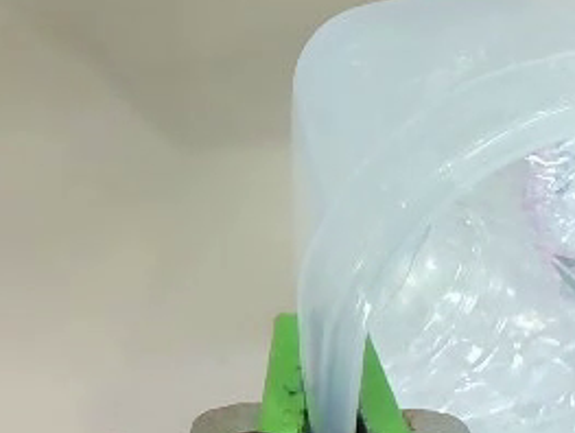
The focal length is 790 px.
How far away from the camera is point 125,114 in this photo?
29.6 centimetres

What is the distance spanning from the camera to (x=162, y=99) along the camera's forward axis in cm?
29.7

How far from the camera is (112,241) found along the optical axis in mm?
325

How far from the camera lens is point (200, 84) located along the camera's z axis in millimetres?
297

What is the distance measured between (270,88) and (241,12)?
0.112ft

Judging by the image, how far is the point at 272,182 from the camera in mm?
328

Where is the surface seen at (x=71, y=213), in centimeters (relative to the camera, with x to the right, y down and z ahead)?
(-8.8, -0.1, 31.3)

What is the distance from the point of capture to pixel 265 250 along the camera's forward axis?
1.137 ft

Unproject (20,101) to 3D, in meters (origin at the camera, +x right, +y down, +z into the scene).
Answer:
(-0.100, -0.042, 0.283)

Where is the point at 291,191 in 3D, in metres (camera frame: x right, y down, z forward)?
(0.002, -0.010, 0.332)

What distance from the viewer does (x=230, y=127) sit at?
12.20 inches

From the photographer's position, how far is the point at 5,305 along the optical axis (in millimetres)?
330

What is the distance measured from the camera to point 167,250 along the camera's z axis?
1.098 ft
